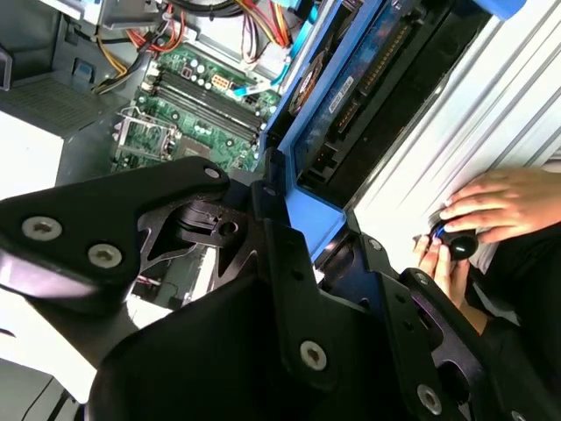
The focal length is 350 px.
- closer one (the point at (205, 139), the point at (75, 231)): The point at (75, 231)
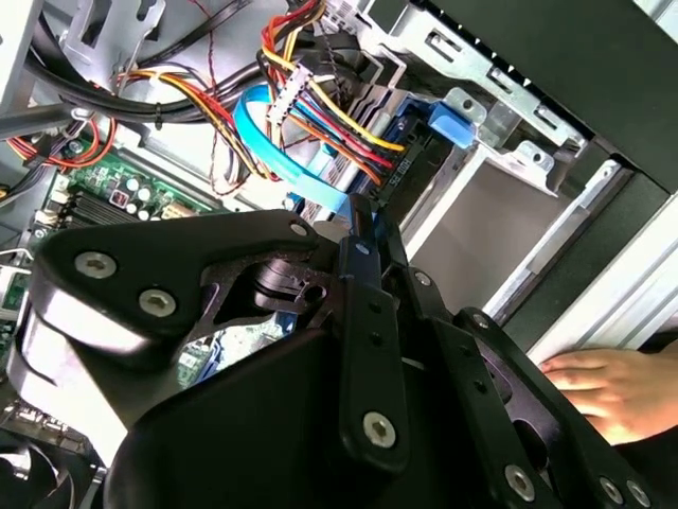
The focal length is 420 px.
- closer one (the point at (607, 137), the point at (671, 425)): The point at (607, 137)
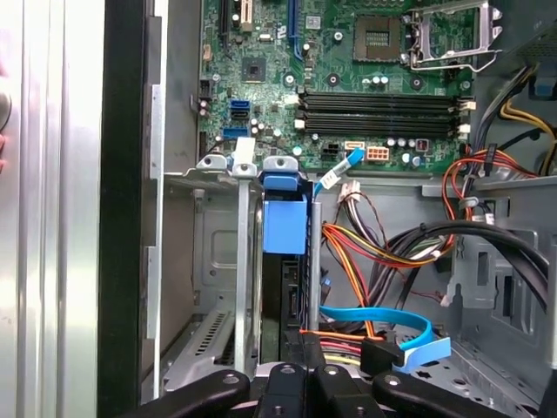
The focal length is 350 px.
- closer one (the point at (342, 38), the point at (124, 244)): The point at (124, 244)
